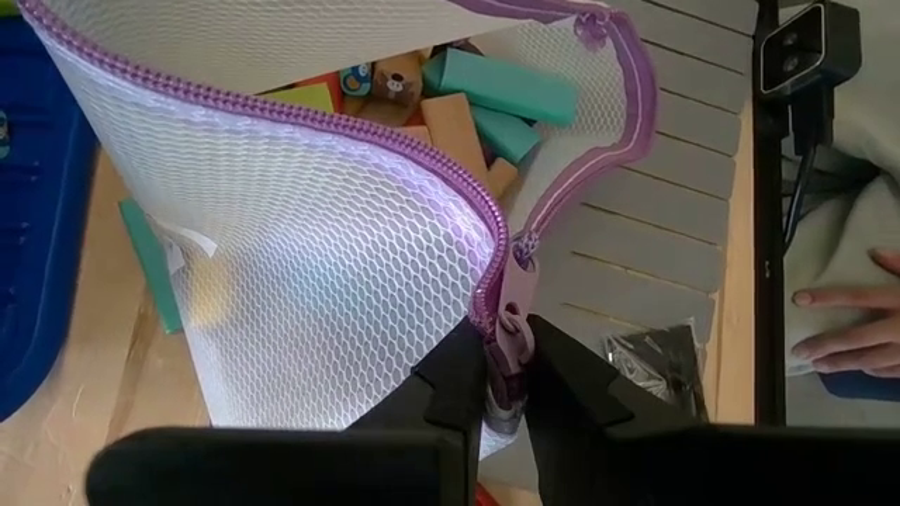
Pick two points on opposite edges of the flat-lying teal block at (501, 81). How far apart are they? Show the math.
Actual size ≈ 2.8 cm
Edges: (494, 108), (507, 62)
Size in pixels = √((507 - 494)² + (108 - 62)²) = 48 px
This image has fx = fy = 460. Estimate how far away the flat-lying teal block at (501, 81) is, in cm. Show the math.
Distance = focal length × actual size / size in pixels = 460 × 2.8 / 48 = 26.8 cm
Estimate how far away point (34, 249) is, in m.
0.24
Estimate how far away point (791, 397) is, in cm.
29.3
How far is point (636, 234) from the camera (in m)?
0.29
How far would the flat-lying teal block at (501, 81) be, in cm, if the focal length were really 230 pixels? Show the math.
Distance = focal length × actual size / size in pixels = 230 × 2.8 / 48 = 13.4 cm
